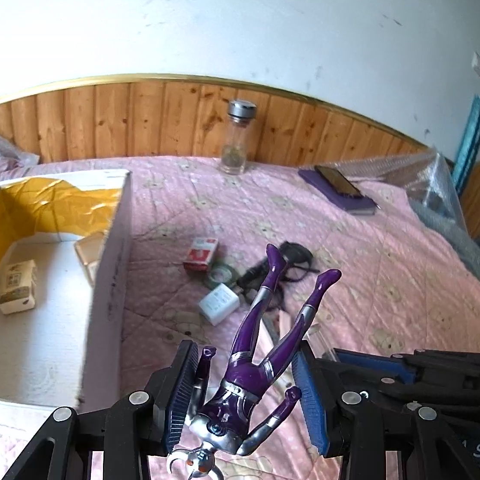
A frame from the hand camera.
Against the tape roll, in depth from the camera, the white box located at 108,294 is closer.
Toward the purple book, the white charger must move in the image in this vertical direction: up.
compared to the white box located at 108,294, the white charger is more to the right in this shot.
Left/right direction to push the red pack to the white box located at 108,294: left.
Horizontally in the image, the white charger is, relative to the purple book, to the left.
Considering only the image's vertical axis, the way the purple book lies from the tape roll is up.
To reach the tape roll, the purple book would have to move horizontally in the image, toward the left.
toward the white box located at 108,294, the camera-relative depth direction for the red pack: closer
